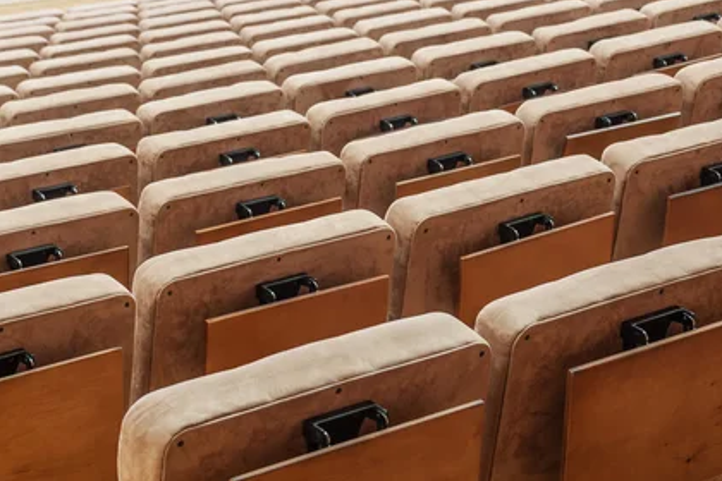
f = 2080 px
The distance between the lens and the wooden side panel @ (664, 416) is 3.48 m.
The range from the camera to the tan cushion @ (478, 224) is 4.04 m.
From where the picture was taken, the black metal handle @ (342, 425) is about 3.13 m away.
